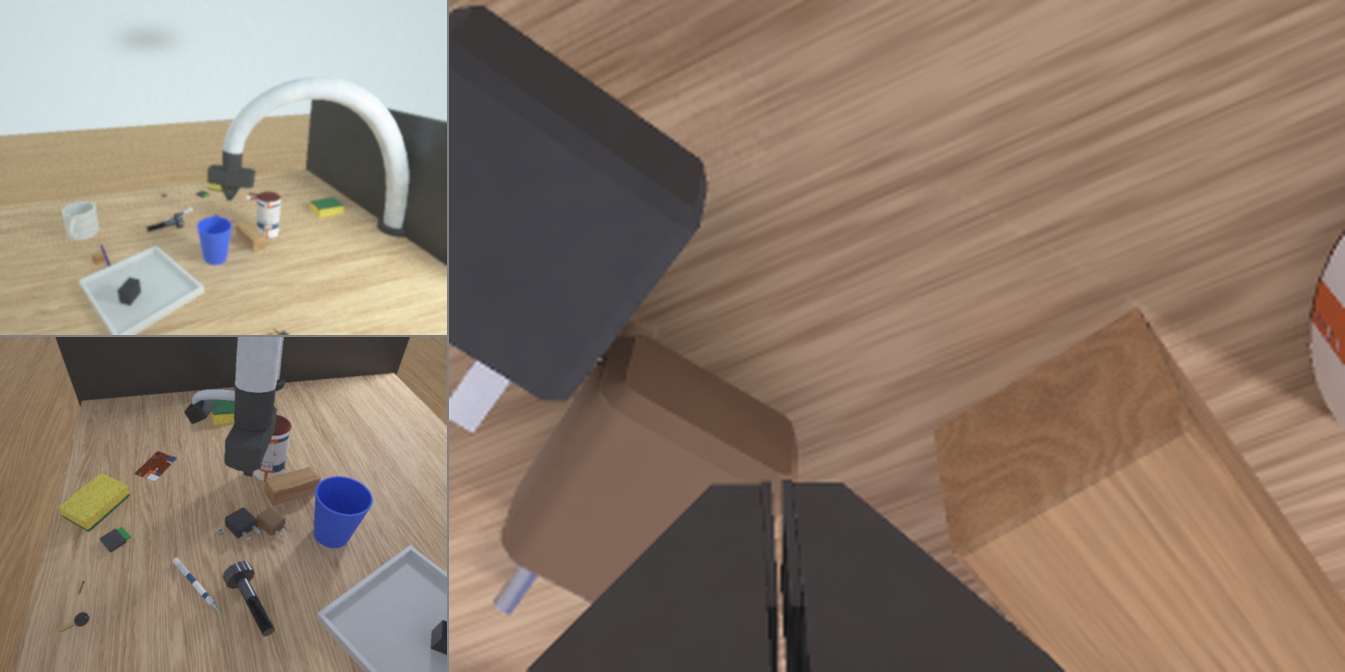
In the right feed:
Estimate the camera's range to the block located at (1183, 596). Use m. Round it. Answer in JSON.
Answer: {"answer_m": 0.20}
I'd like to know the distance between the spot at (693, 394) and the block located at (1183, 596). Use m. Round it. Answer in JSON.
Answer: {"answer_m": 0.08}
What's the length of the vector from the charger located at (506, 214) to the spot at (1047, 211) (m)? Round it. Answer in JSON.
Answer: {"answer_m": 0.08}
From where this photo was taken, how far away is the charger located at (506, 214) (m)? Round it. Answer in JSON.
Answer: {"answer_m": 0.17}
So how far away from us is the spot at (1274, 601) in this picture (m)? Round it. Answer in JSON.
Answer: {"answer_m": 0.20}
